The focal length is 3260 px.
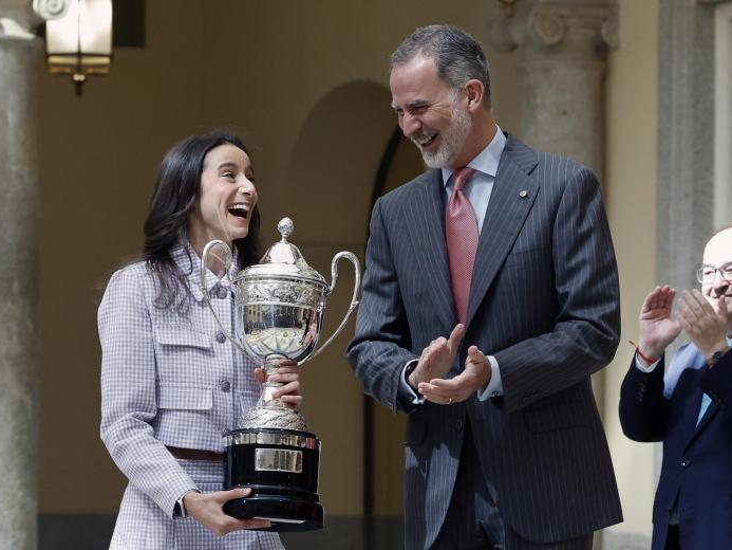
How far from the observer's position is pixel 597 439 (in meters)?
7.47

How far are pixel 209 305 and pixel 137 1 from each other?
16.4 meters

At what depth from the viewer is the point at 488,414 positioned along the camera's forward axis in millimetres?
7361

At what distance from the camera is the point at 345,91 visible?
21279 mm

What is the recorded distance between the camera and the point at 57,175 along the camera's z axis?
2347 centimetres

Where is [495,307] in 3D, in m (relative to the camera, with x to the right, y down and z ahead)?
(0.29, 0.07, 7.40)

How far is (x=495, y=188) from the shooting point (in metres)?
7.54

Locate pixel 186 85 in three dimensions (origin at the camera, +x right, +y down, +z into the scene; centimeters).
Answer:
(-134, -141, 2426)

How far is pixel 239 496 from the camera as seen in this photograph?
730cm

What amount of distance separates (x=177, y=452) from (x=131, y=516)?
0.61ft

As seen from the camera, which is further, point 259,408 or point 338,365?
point 338,365

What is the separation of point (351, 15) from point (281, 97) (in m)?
1.63

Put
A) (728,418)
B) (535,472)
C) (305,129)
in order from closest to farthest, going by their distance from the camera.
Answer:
(535,472)
(728,418)
(305,129)

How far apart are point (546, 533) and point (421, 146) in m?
0.97

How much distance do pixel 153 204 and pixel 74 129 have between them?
15696 mm

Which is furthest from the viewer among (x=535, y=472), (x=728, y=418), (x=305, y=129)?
(x=305, y=129)

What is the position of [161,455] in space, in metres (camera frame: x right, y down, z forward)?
(-0.47, 0.41, 7.44)

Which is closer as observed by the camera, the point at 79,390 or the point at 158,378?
the point at 158,378

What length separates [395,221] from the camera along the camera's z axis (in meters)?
7.78

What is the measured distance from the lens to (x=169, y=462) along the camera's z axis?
24.3 feet

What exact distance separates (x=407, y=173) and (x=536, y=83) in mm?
6289

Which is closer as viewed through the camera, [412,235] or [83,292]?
[412,235]

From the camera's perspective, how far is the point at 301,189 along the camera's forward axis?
22.1m
